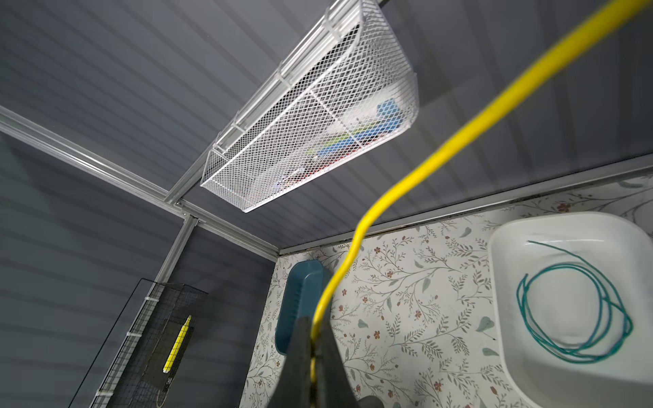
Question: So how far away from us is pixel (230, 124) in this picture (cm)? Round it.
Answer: 42 cm

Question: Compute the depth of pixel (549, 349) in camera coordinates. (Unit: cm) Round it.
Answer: 33 cm

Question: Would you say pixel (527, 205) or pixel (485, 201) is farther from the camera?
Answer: pixel (485, 201)

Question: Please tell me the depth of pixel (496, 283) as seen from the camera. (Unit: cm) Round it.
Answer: 36 cm

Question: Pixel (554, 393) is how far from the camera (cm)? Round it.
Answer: 31 cm

